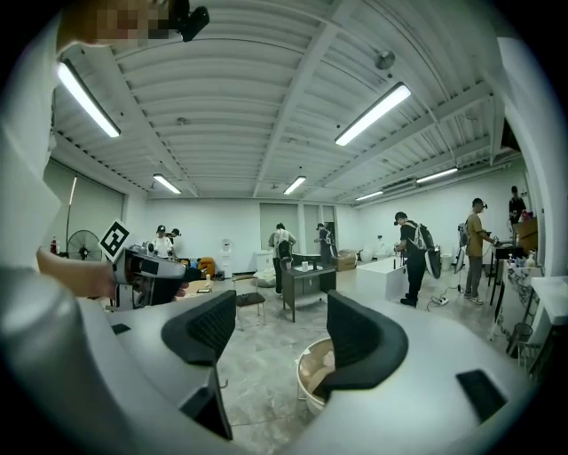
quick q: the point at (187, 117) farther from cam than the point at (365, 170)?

Nope

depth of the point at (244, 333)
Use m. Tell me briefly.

The point at (244, 333) has a depth from the camera of 1.49 m.

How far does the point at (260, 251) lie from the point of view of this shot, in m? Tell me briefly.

Seen from the camera, the point at (260, 251) lies at a depth of 4.79 m.

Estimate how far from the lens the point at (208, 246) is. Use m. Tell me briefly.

Seen from the camera, the point at (208, 246) lies at a depth of 4.22 m.

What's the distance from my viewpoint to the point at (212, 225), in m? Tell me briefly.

Along the camera's viewing axis, the point at (212, 225) is 4.37 m out.

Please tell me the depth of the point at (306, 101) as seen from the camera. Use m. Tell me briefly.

The z-distance from the camera to the point at (306, 101) is 1.34 m.

